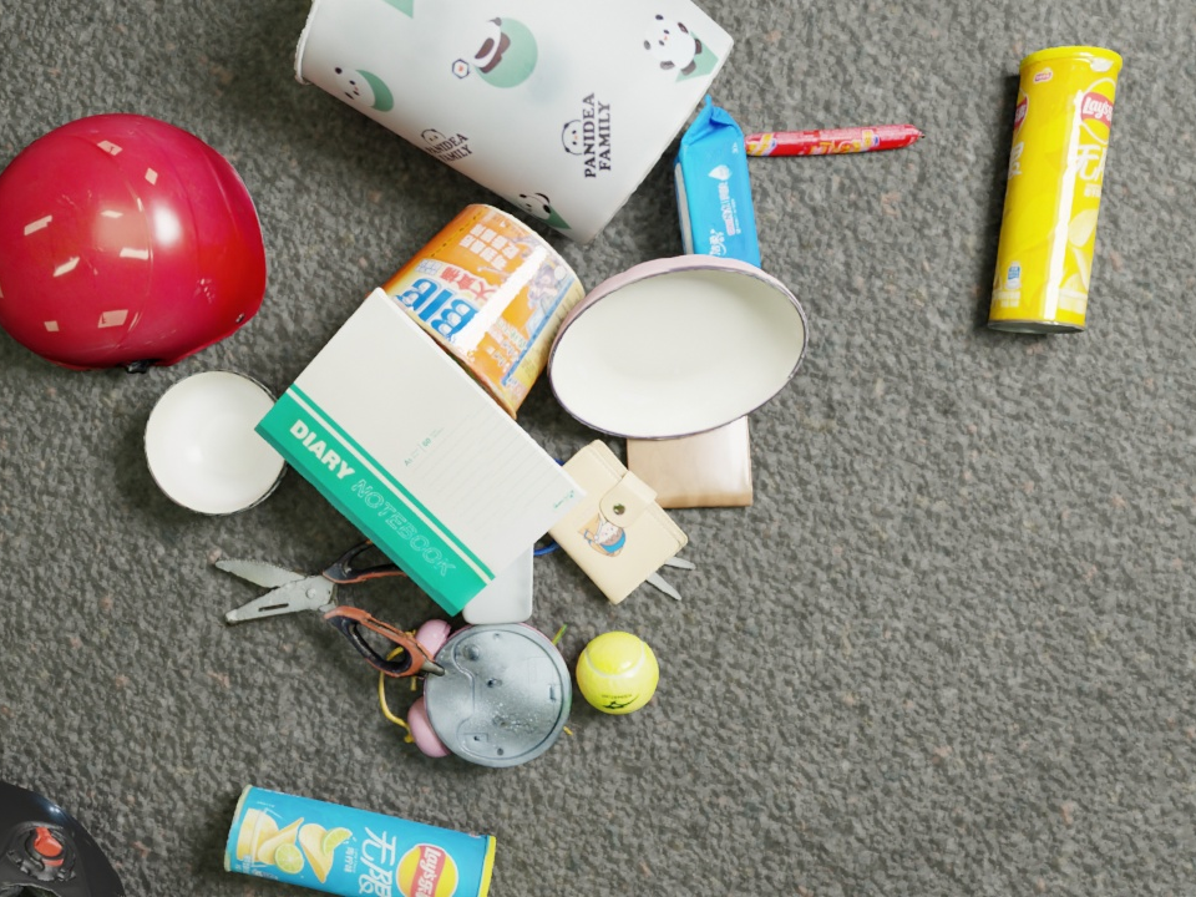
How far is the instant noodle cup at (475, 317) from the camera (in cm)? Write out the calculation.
Opposite edges: (420, 249), (543, 370)
True size across the line of sight ≈ 13.4 cm
Size in pixels = sqrt((543 - 420)^2 + (370 - 249)^2) = 173 px
Focal length ≈ 1140 px
Depth = focal length * true size / size in pixels = 1140 * 13.4 / 173 = 88.3 cm
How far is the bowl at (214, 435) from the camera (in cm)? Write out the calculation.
Opposite edges: (214, 371), (214, 515)
True size across the line of sight ≈ 11.8 cm
Size in pixels = 515 - 371 = 144 px
Depth = focal length * true size / size in pixels = 1140 * 11.8 / 144 = 93.4 cm
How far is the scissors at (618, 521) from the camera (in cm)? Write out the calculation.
Opposite edges: (561, 467), (657, 572)
True size across the line of sight ≈ 11.7 cm
Size in pixels = sqrt((657 - 561)^2 + (572 - 467)^2) = 142 px
Depth = focal length * true size / size in pixels = 1140 * 11.7 / 142 = 93.9 cm
